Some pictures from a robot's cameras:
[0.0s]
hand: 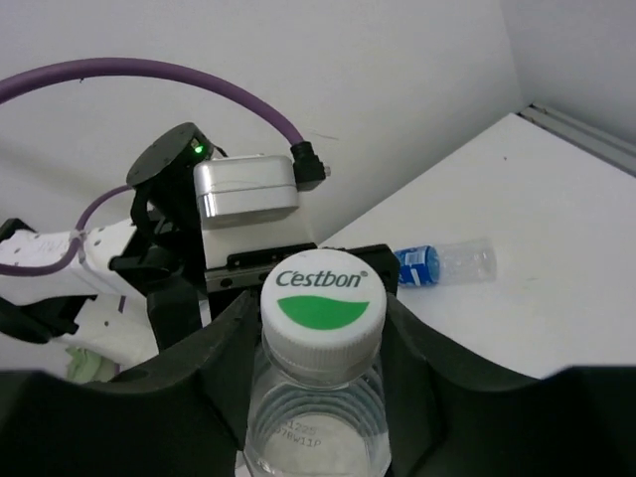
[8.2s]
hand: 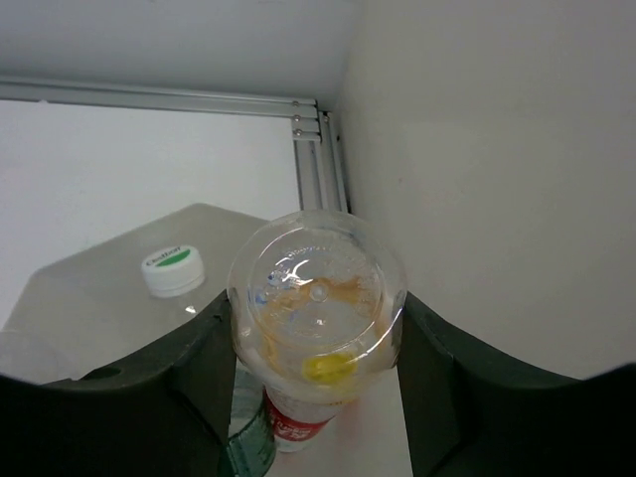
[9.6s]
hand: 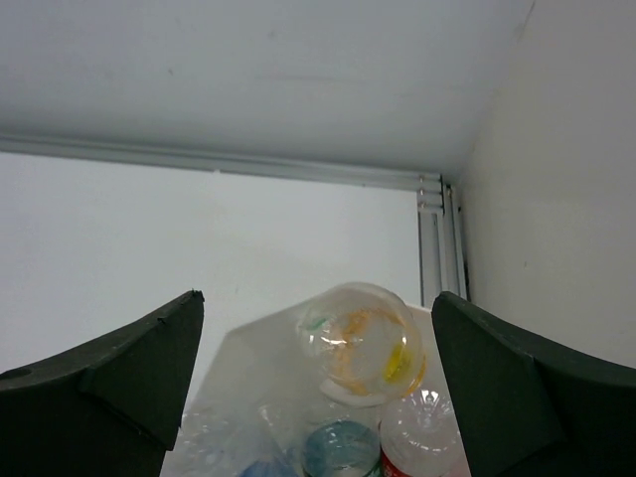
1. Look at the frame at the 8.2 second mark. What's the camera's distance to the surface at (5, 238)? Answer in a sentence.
The camera sees the surface at (5, 238) at a depth of 17.8 inches.
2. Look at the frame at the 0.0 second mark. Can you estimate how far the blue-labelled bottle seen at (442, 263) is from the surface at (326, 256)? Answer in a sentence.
The direct distance between the surface at (326, 256) and the blue-labelled bottle seen at (442, 263) works out to 22.5 inches.
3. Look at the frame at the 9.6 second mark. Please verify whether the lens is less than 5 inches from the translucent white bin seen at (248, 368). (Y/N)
N
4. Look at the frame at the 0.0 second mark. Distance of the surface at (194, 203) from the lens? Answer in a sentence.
The camera is separated from the surface at (194, 203) by 9.1 inches.
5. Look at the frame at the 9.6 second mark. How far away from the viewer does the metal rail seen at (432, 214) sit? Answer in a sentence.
The distance between the lens and the metal rail seen at (432, 214) is 26.4 inches.
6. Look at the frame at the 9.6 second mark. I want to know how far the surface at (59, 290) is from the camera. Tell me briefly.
The surface at (59, 290) sits 22.1 inches from the camera.
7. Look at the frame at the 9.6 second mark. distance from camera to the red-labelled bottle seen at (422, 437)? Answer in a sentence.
The depth of the red-labelled bottle seen at (422, 437) is 11.5 inches.
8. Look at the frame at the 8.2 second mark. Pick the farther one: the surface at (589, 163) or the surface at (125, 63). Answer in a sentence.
When the surface at (589, 163) and the surface at (125, 63) are compared by camera distance, the farther is the surface at (125, 63).
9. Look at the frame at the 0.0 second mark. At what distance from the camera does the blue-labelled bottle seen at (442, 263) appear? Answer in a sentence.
The camera sees the blue-labelled bottle seen at (442, 263) at a depth of 26.2 inches.
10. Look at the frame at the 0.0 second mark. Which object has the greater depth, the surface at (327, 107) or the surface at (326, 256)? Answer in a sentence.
Measured from the camera, the farther of the surface at (327, 107) and the surface at (326, 256) is the surface at (327, 107).
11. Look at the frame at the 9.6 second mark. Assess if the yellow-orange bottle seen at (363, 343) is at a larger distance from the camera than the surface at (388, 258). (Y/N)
N
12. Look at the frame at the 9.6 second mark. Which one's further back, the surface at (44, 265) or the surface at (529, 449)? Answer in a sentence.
Seen from the camera, of the surface at (44, 265) and the surface at (529, 449) the further one is the surface at (44, 265).
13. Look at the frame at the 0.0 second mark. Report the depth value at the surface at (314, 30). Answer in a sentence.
The surface at (314, 30) has a depth from the camera of 27.7 inches.
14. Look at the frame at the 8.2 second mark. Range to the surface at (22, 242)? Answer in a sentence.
The distance from the camera to the surface at (22, 242) is 17.9 inches.
